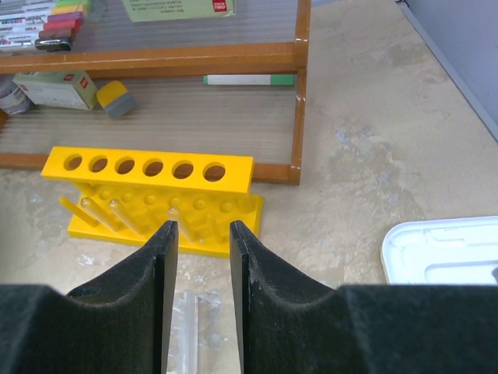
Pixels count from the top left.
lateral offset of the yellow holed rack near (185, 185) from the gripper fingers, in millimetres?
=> 18 mm left.
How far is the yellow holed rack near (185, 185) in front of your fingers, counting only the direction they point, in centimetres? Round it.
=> 12 cm.
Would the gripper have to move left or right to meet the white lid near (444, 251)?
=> Right.
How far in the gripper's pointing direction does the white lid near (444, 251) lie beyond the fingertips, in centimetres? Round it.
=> 7 cm.
